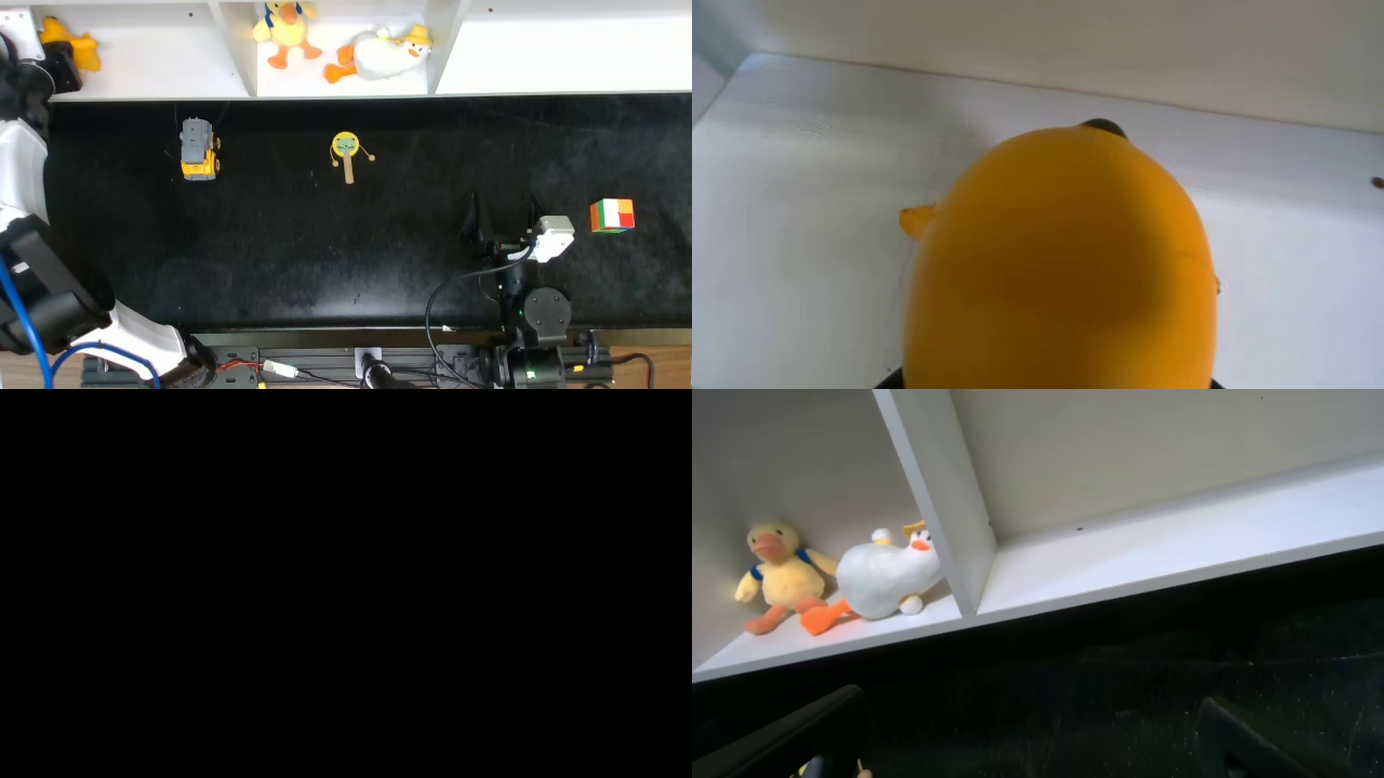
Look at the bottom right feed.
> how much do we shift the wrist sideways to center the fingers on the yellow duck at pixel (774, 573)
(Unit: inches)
Left 12.3 in.
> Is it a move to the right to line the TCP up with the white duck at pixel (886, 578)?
No.
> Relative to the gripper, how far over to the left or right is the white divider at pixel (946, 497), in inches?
Left 3.3 in.
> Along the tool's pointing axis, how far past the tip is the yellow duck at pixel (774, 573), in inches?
11.4 in.
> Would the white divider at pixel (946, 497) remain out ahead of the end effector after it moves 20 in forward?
No.
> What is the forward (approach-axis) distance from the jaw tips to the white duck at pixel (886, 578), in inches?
8.8 in.
